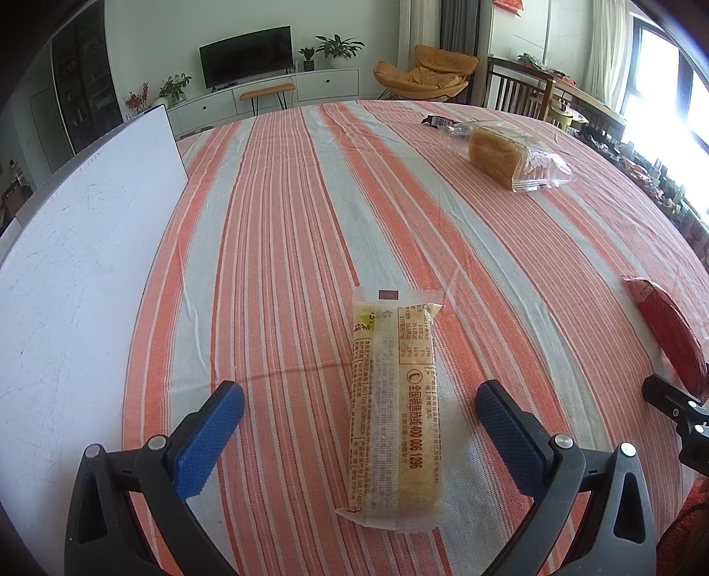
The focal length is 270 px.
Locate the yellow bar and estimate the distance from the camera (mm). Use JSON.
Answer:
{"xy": [394, 412], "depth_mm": 95}

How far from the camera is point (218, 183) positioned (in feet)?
0.761

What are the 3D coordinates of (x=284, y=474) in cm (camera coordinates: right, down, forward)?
(-3.0, 6.9, 9.3)

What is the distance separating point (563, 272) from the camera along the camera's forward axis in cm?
15.8

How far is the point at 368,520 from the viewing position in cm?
7.3

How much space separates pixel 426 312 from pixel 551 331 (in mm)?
84

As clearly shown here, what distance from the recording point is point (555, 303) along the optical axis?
0.142 metres

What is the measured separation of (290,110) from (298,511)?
547mm

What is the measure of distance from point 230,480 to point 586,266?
274 mm

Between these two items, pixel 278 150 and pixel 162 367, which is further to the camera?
pixel 278 150

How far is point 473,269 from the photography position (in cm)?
15.8

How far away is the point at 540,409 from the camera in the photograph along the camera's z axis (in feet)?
0.344

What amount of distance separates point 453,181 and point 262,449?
0.250 m

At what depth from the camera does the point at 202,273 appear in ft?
0.517

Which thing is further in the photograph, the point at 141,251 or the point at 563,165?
the point at 563,165

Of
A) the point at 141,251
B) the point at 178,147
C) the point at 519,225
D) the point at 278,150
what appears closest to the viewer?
the point at 141,251

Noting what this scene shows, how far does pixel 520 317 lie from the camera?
137mm

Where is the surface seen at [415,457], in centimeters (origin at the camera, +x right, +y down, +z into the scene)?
(2.0, 5.4, 8.4)
